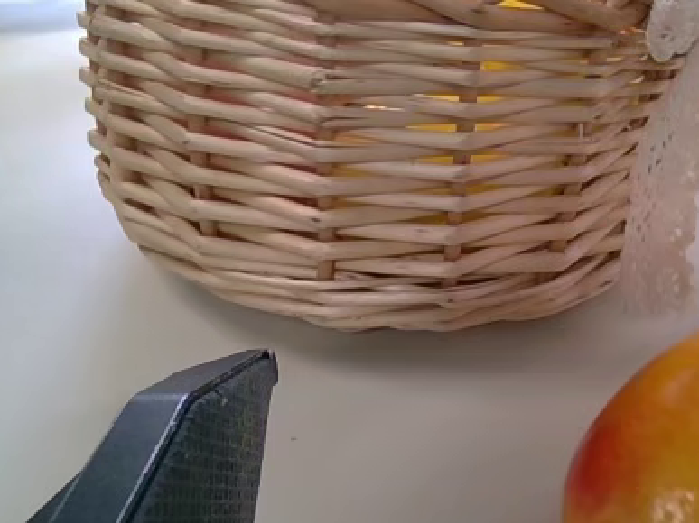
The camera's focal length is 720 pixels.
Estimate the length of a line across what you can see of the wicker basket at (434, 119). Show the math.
Physical size: about 15.4 cm
Opposite edges: (96, 119), (645, 119)
Size in the image = 645 - 96 = 549 px
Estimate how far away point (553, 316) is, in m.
0.238
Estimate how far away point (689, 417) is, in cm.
14.1
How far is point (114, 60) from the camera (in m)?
0.187
